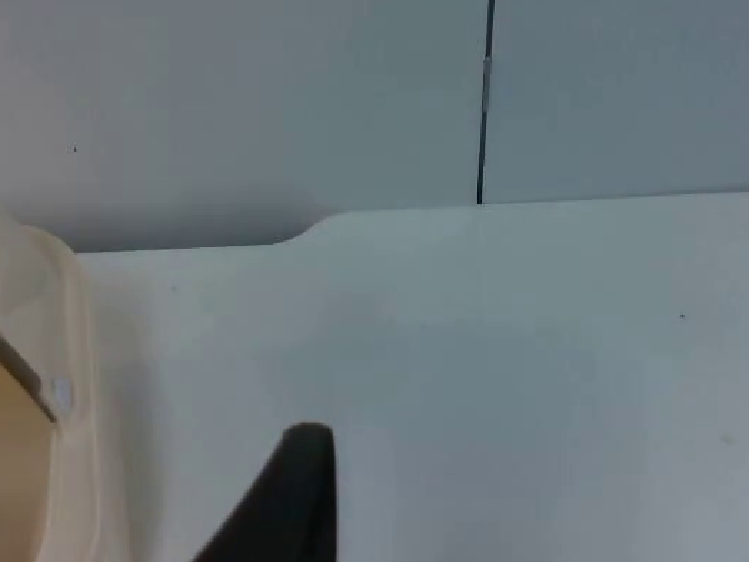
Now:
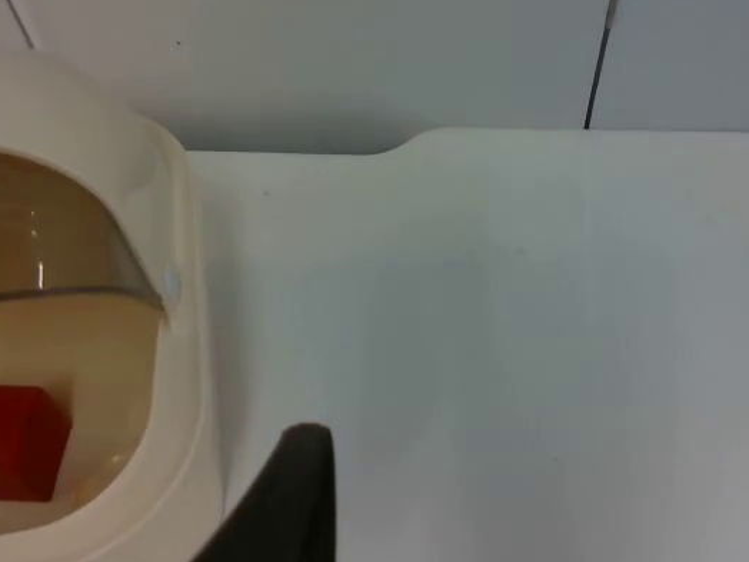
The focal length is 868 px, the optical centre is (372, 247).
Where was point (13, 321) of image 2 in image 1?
out of view
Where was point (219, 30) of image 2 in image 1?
[113, 135]
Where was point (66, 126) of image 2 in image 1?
out of view
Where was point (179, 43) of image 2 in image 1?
[74, 149]
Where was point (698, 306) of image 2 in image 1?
[591, 367]
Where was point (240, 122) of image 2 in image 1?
[143, 220]
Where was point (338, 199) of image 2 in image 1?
[242, 289]
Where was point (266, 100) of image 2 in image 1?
[166, 198]
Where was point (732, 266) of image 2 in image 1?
[620, 326]
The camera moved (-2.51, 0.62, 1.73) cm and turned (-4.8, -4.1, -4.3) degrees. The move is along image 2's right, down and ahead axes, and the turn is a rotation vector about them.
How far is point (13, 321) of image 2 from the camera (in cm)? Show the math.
Match in image 1: out of view, so can't triangulate
Depth by eye ≈ 58.3 cm
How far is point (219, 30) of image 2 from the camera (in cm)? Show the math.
Match in image 1: (113, 135)
Lens distortion: small
Corrected for the turn = (113, 135) rotated by (4.8, 4.1, 4.3) degrees = (188, 46)
Parallax in x = 188 − 219 = -31 px
Pixels from centre = 188 − 372 = -184 px
Depth = (focal length × move right − pixels from centre × move ahead) / parallax = (868 × (-2.51) − (-184) × 1.73) / (-31) = (-2178.68 − (-318.32)) / (-31) = -1860.36 / (-31) = 60.0 cm
